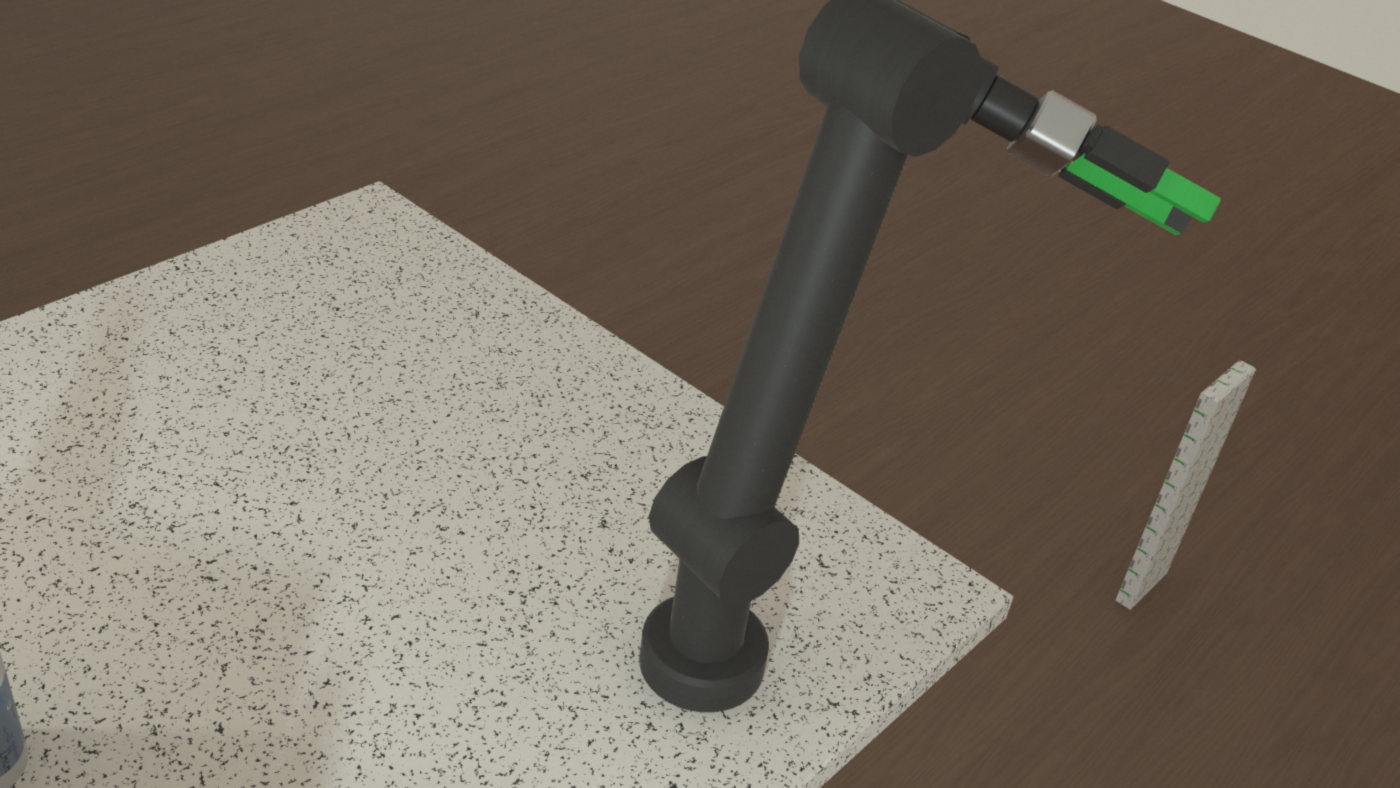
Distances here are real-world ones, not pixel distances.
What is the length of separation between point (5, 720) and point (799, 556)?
0.601 meters

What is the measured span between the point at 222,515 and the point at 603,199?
7.627ft

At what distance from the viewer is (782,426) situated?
93.0 centimetres

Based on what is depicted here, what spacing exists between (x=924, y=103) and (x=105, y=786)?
2.252ft

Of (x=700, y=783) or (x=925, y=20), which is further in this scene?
(x=700, y=783)

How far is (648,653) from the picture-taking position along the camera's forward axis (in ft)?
3.451

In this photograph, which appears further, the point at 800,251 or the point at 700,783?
the point at 700,783

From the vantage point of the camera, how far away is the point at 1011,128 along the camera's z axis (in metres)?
1.197

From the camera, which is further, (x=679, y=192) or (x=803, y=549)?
(x=679, y=192)

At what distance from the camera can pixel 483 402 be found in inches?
51.55

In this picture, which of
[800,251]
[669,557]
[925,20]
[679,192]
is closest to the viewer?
[925,20]

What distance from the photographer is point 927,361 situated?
9.950 ft

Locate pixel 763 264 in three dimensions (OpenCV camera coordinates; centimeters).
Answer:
(14.4, -29.5, 326.2)

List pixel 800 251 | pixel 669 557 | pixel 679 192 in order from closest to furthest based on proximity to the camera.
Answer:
pixel 800 251 → pixel 669 557 → pixel 679 192

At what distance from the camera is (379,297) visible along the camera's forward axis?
1.420 meters

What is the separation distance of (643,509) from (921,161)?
8.823 ft

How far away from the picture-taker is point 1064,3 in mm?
4722

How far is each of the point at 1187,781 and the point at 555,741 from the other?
1.521 meters

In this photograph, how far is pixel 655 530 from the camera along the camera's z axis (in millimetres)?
1008

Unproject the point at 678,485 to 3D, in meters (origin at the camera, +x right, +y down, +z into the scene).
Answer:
(-0.015, 0.063, 0.990)

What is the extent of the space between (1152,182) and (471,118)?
8.905ft

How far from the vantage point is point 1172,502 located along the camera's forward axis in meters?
2.353

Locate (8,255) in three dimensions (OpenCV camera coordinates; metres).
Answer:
(-1.432, -0.287, 2.969)
